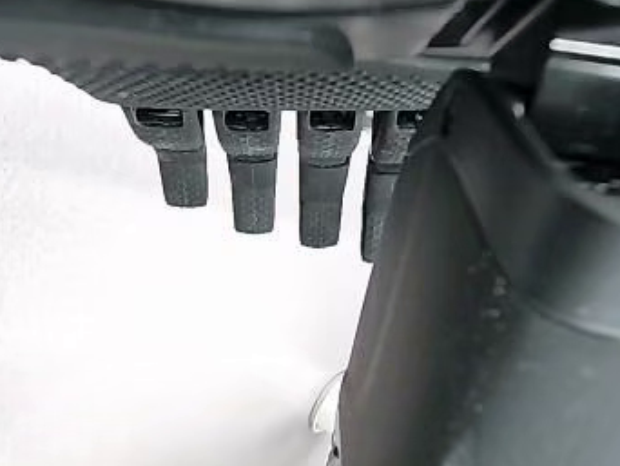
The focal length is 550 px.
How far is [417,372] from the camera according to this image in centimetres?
6.0

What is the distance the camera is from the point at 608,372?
5.2 cm

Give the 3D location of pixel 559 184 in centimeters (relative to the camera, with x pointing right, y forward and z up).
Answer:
(2.2, 5.0, 0.4)

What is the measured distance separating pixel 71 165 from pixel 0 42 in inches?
26.85

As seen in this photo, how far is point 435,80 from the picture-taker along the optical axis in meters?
0.09

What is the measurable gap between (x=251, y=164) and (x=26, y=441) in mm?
842

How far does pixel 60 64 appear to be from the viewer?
0.230 feet

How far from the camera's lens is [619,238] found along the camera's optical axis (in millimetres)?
48

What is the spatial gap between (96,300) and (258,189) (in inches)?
28.18

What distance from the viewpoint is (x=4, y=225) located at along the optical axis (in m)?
0.64

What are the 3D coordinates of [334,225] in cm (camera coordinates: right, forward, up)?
(0.9, 19.1, 0.3)

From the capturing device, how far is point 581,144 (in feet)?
0.19

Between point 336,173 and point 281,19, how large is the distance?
4.27 inches

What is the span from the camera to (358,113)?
0.12m

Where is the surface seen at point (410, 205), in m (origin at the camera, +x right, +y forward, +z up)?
(0.011, 0.063, 0.003)

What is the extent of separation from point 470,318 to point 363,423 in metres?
0.02

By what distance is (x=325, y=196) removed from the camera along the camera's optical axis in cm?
17.7
